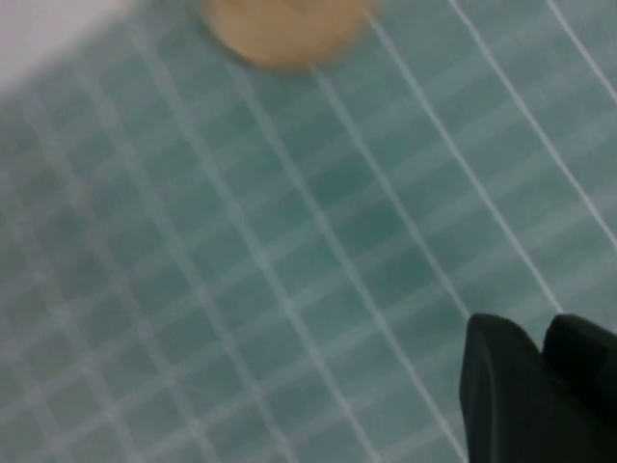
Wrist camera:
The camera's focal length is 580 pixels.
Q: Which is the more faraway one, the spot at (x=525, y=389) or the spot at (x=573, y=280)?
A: For the spot at (x=525, y=389) versus the spot at (x=573, y=280), the deeper object is the spot at (x=573, y=280).
